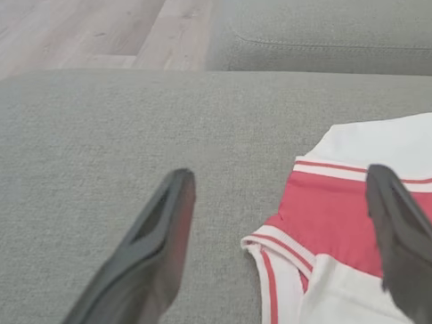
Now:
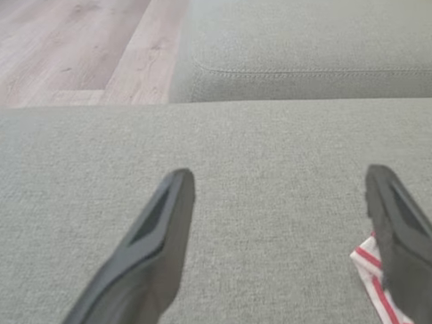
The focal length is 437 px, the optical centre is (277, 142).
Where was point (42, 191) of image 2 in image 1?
[99, 146]
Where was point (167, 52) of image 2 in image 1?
[198, 21]
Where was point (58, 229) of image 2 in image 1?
[116, 180]
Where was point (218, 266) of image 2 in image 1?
[264, 221]
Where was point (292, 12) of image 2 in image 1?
out of view
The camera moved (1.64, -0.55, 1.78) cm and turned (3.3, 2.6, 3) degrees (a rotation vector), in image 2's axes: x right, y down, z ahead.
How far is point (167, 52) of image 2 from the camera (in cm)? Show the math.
Match in image 1: (198, 21)
Lens distortion: small
With the camera's turn undone = (198, 21) rotated by (-3.3, -2.6, -3) degrees = (173, 51)
Disparity in x = 173 - 167 = 6 px, too small to triangulate
Depth by eye ~ 150.2 cm
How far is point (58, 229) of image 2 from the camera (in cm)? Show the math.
Match in image 1: (116, 180)
Lens distortion: small
With the camera's turn undone = (116, 180) rotated by (-3.3, -2.6, -3) degrees = (95, 216)
Disparity in x = 95 - 58 = 37 px
Pixels from centre = 95 - 277 = -182 px
Depth = (focal length * move right - pixels from centre * move ahead) / disparity = (437 * 1.64 - (-182) * 1.78) / 37 = (716.68 - (-323.96)) / 37 = 1040.64 / 37 = 28.1 cm
